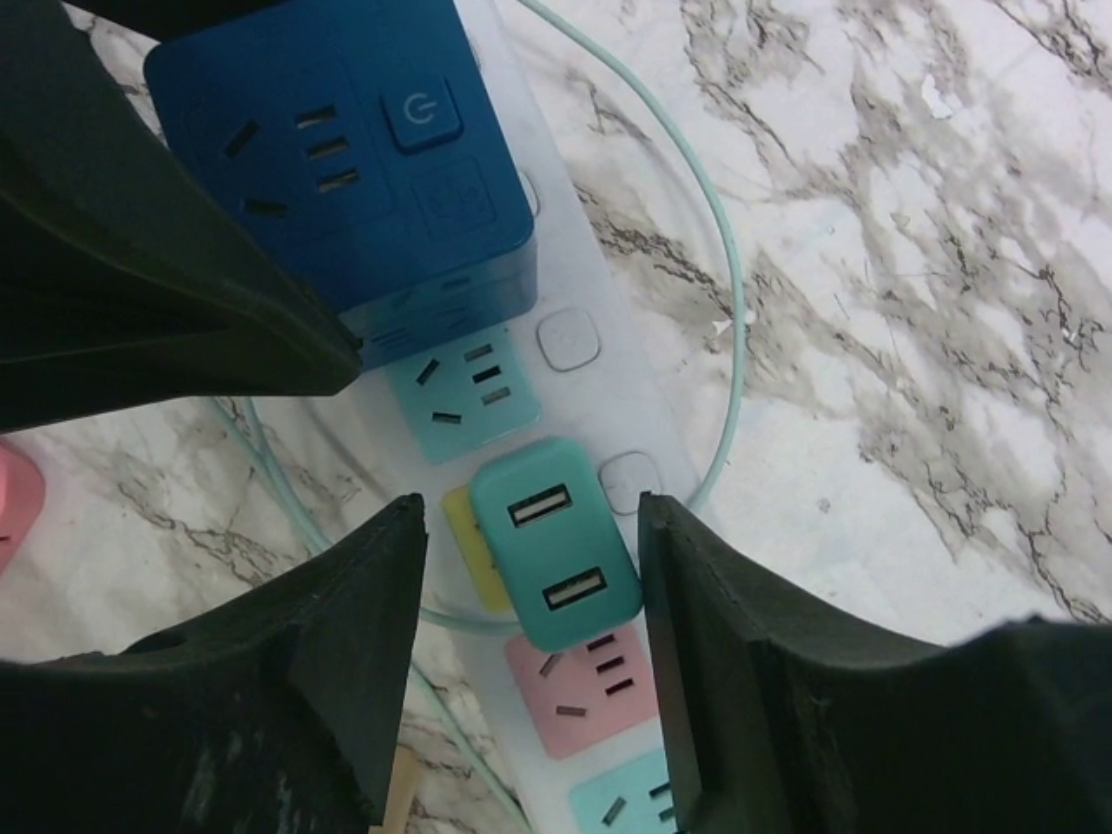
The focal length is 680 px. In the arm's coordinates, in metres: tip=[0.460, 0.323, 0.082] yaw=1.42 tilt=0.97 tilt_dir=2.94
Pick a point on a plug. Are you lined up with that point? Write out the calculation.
Plug: at (539, 503)
Going straight down, the gripper lands at: (534, 511)
Error right in the image ~ 0.001 m
Error up in the image ~ 0.002 m
Image right, in the arm's axes = (cos(yaw), sin(yaw)) = (cos(1.42), sin(1.42)) = (0.150, 0.989)
Image up, in the arm's axes = (-sin(yaw), cos(yaw)) = (-0.989, 0.150)
Move = error right * image right + error up * image up = 0.001 * (0.150, 0.989) + 0.002 * (-0.989, 0.150) = (-0.002, 0.001) m
New position = tip + move = (0.460, 0.323) + (-0.002, 0.001) = (0.458, 0.324) m
Length of the move = sqrt((-0.002)**2 + 0.001**2) = 0.002 m
Lined up (within 0.02 m)? 0.002 < 0.02, so yes
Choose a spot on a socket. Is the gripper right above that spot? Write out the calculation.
Socket: at (588, 694)
Going straight down, the gripper lands at: (534, 511)
Error right in the image ~ 0.014 m
Error up in the image ~ -0.050 m
Image right, in the arm's axes = (cos(yaw), sin(yaw)) = (cos(1.42), sin(1.42)) = (0.150, 0.989)
Image up, in the arm's axes = (-sin(yaw), cos(yaw)) = (-0.989, 0.150)
Move = error right * image right + error up * image up = 0.014 * (0.150, 0.989) + (-0.050) * (-0.989, 0.150) = (0.052, 0.006) m
New position = tip + move = (0.460, 0.323) + (0.052, 0.006) = (0.512, 0.329) m
Length of the move = sqrt(0.052**2 + 0.006**2) = 0.052 m
Lined up (within 0.02 m)? 0.052 >= 0.02, so no
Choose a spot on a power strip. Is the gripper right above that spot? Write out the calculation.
Power strip: at (574, 355)
Going straight down, the gripper lands at: (534, 511)
Error right in the image ~ 0.012 m
Error up in the image ~ 0.041 m
Image right, in the arm's axes = (cos(yaw), sin(yaw)) = (cos(1.42), sin(1.42)) = (0.150, 0.989)
Image up, in the arm's axes = (-sin(yaw), cos(yaw)) = (-0.989, 0.150)
Move = error right * image right + error up * image up = 0.012 * (0.150, 0.989) + 0.041 * (-0.989, 0.150) = (-0.039, 0.018) m
New position = tip + move = (0.460, 0.323) + (-0.039, 0.018) = (0.421, 0.341) m
Length of the move = sqrt((-0.039)**2 + 0.018**2) = 0.043 m
Lined up (within 0.02 m)? 0.043 >= 0.02, so no
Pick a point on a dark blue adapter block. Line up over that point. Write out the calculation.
Dark blue adapter block: at (334, 120)
Going straight down, the gripper lands at: (534, 511)
Error right in the image ~ -0.036 m
Error up in the image ~ 0.072 m
Image right, in the arm's axes = (cos(yaw), sin(yaw)) = (cos(1.42), sin(1.42)) = (0.150, 0.989)
Image up, in the arm's axes = (-sin(yaw), cos(yaw)) = (-0.989, 0.150)
Move = error right * image right + error up * image up = -0.036 * (0.150, 0.989) + 0.072 * (-0.989, 0.150) = (-0.077, -0.025) m
New position = tip + move = (0.460, 0.323) + (-0.077, -0.025) = (0.383, 0.298) m
Length of the move = sqrt((-0.077)**2 + (-0.025)**2) = 0.081 m
Lined up before moving (within 0.02 m)? 0.081 >= 0.02, so no
